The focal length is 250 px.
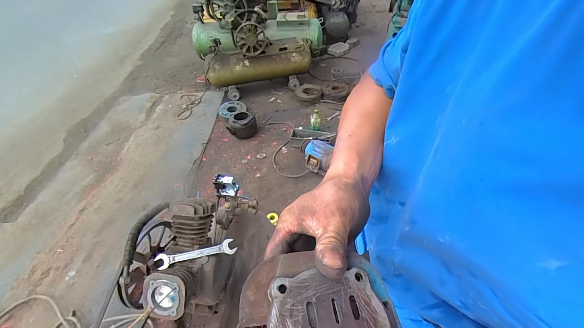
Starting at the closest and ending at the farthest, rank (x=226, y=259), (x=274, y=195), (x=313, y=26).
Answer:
1. (x=226, y=259)
2. (x=274, y=195)
3. (x=313, y=26)

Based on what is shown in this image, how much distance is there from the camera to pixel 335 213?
0.219 metres

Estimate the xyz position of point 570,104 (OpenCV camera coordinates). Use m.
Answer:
(0.171, -0.037, 0.154)

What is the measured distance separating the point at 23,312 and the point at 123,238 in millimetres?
521

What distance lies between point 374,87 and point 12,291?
85.59 inches

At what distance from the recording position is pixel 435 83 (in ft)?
0.826

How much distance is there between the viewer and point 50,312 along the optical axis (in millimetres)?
1292

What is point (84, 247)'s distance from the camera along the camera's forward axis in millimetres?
1573

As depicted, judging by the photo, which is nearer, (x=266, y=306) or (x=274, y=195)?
(x=266, y=306)

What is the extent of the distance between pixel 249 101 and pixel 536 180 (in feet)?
8.307

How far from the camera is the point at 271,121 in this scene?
7.479 feet

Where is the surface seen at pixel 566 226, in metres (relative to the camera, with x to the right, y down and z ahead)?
(0.181, 0.042, 0.166)

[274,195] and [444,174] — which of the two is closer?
[444,174]

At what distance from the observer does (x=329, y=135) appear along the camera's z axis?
195.4 cm

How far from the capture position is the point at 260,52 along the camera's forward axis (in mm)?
2450

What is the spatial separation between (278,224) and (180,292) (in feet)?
1.759

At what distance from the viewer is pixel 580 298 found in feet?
0.547

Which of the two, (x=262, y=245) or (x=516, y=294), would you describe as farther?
(x=262, y=245)

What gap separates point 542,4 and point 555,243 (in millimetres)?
160

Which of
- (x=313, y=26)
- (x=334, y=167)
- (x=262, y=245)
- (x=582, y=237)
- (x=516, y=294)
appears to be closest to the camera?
(x=582, y=237)

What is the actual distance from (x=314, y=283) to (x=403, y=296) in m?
0.209

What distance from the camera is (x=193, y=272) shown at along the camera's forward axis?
2.311 ft

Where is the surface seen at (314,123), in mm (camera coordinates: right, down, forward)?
(178, -322, 2006)
